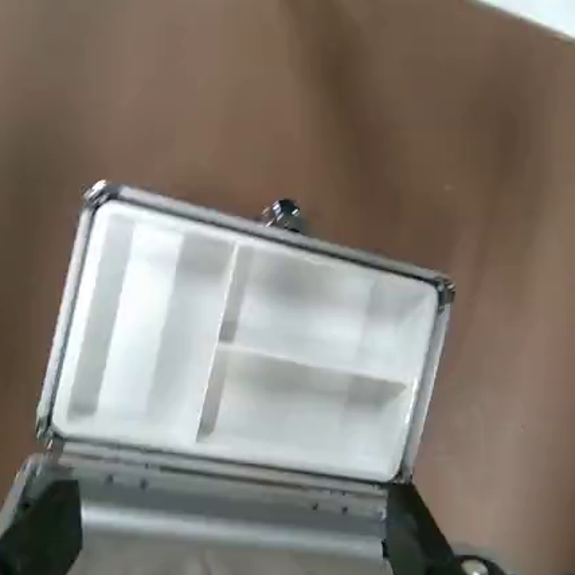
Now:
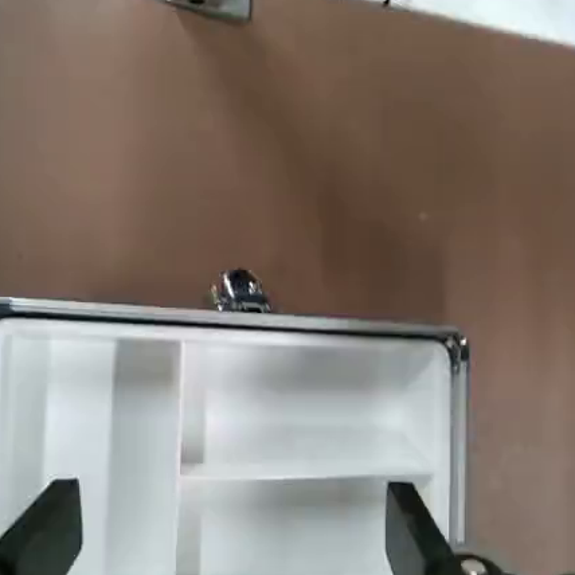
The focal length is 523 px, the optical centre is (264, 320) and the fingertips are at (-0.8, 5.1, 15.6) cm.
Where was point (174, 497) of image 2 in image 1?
[210, 357]
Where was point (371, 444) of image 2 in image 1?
[364, 354]
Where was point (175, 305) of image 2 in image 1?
[233, 214]
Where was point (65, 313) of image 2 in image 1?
[156, 206]
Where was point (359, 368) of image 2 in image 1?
[365, 293]
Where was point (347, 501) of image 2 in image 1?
[337, 393]
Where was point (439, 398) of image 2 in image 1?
[423, 330]
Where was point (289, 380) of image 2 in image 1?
[310, 290]
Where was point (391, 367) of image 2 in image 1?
[390, 297]
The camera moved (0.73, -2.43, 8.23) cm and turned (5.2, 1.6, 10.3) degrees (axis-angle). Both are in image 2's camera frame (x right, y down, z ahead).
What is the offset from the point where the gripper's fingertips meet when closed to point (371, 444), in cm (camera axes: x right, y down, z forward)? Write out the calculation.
Match in image 1: (364, 354)
Lens distortion: small
Corrected for the turn = (364, 354) rotated by (-5.2, -1.6, -10.3) degrees = (359, 384)
Shift in y = 384 - 444 = -60 px
Pixels from centre = 384 - 320 = 64 px
Depth = (focal length * move down - pixels from centre * move ahead) / shift = (523 * (-2.43) - 64 * 8.23) / (-60) = (-1270.89 - 526.72) / (-60) = -1797.61 / (-60) = 30.0 cm
Right of the camera = (x - centre x) * depth / focal length = (371 - 264) * 30.0 / 523 = 6.1 cm
Down from the camera = (y - centre y) * depth / focal length = (444 - 320) * 30.0 / 523 = 7.1 cm
From the fingertips = (right, down, depth) - fingertips = (6.1, 7.1, 30.0) - (-0.8, 5.1, 15.6) = (6.9, 2.0, 14.4) cm
Would closing now pinch that exact spot? no
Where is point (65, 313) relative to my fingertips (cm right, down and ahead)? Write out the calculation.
Match in image 1: (156, 206)
Lens distortion: small
Corrected for the turn = (156, 206) rotated by (-5.2, -1.6, -10.3) degrees = (128, 276)
Shift in x = 128 - 65 = 63 px
Pixels from centre = 128 - 264 = -136 px
Depth = (focal length * move right - pixels from centre * move ahead) / shift = (523 * 0.73 - (-136) * 8.23) / 63 = (381.79 - (-1119.28)) / 63 = 1501.07 / 63 = 23.8 cm
Right of the camera = (x - centre x) * depth / focal length = (65 - 264) * 23.8 / 523 = -9.1 cm
Down from the camera = (y - centre y) * depth / focal length = (313 - 320) * 23.8 / 523 = -0.3 cm
From the fingertips = (right, down, depth) - fingertips = (-9.1, -0.3, 23.8) - (-0.8, 5.1, 15.6) = (-8.3, -5.4, 8.2) cm
Would closing now pinch that exact spot? no
